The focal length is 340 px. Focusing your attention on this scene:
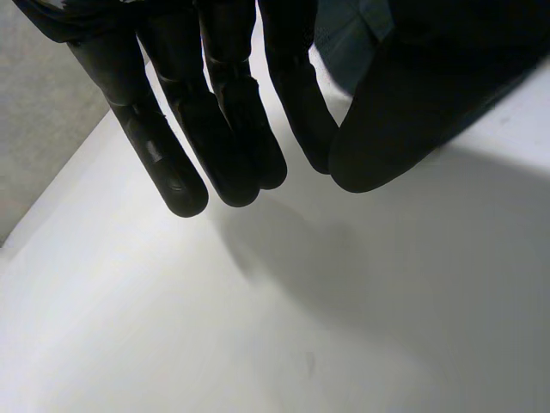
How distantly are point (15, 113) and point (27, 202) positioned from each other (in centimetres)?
14.5

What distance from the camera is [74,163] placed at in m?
0.52

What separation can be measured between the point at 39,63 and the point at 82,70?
0.180ft

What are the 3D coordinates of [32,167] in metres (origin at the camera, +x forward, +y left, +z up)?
(0.538, 0.392, 0.068)

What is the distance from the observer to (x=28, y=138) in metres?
0.52

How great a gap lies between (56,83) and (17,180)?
0.551 feet

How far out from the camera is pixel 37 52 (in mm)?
485

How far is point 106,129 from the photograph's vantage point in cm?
50.1

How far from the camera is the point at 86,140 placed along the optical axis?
54.5 centimetres

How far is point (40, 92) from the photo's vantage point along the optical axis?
505mm

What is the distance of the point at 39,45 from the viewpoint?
48.3 centimetres

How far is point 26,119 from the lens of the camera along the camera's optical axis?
1.672ft

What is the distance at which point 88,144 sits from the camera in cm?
52.8

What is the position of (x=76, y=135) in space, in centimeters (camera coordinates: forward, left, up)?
(55.1, 32.9, 12.1)

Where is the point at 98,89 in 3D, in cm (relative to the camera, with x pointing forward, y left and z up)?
(53.9, 28.6, 19.4)
